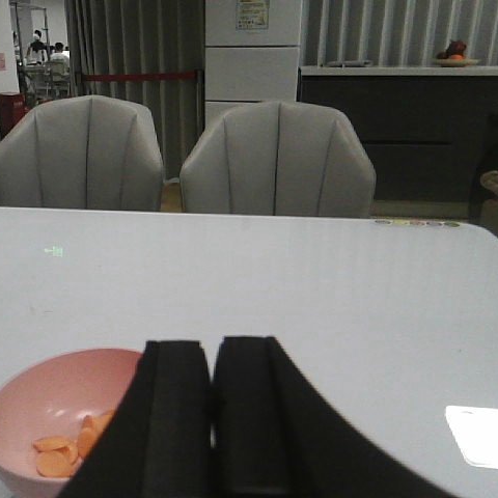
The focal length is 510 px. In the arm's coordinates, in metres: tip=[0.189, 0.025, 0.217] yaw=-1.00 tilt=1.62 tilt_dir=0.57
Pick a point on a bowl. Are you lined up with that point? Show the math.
Bowl: at (49, 398)
Spot straight below the gripper: below the image
Offset right in the image: about -0.127 m
Offset up in the image: about 0.231 m
Image right, in the arm's axes = (cos(yaw), sin(yaw)) = (cos(-1.00), sin(-1.00)) = (0.540, -0.841)
Image up, in the arm's axes = (-sin(yaw), cos(yaw)) = (0.841, 0.540)
Move = offset right * image right + offset up * image up = -0.127 * (0.540, -0.841) + 0.231 * (0.841, 0.540) = (0.126, 0.232) m
Goal = tip + move = (0.189, 0.025) + (0.126, 0.232) = (0.315, 0.257) m
Length of the move = sqrt(0.126^2 + 0.232^2) = 0.264 m
Lined up (within 0.02 m)? 0.264 >= 0.02, so no
